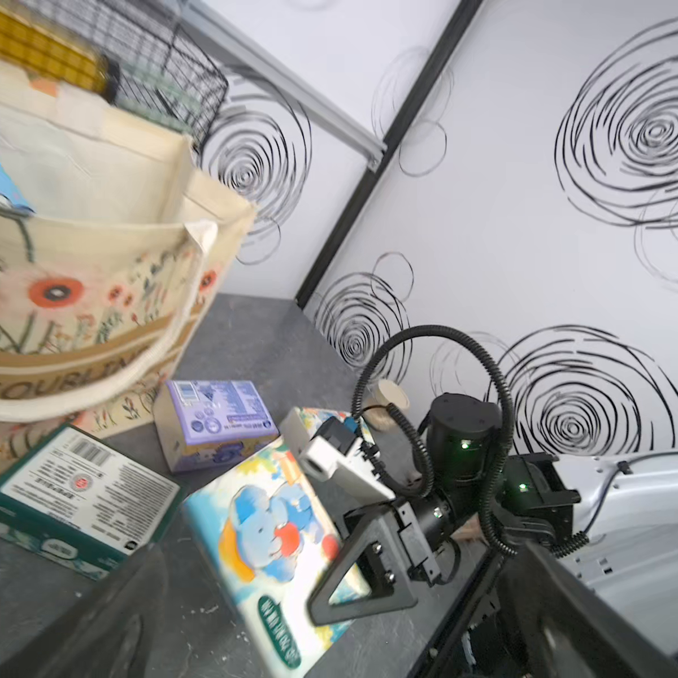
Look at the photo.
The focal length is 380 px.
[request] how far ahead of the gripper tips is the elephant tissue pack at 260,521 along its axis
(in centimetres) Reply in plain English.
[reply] The approach depth from the fingertips to the elephant tissue pack at 260,521 is about 13.3 cm.
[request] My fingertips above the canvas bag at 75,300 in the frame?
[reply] No.
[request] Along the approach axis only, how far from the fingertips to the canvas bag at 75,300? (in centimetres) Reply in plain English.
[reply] Only counting the approach direction, the canvas bag at 75,300 is forward of the fingertip plane by 18.4 cm.
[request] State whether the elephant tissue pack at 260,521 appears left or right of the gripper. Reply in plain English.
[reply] The elephant tissue pack at 260,521 lies to the gripper's left.
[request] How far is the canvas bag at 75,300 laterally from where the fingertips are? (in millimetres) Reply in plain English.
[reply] The left/right gap between the gripper fingers and the canvas bag at 75,300 measures 183 mm to the left.
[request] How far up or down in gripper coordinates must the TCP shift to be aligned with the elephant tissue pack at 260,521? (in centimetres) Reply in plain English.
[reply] The up/down offset of the elephant tissue pack at 260,521 from the tool axis, in gripper coordinates, is 14.9 cm down.
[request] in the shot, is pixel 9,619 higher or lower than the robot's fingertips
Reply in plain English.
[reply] In the shot, pixel 9,619 appears lower than the robot's fingertips.
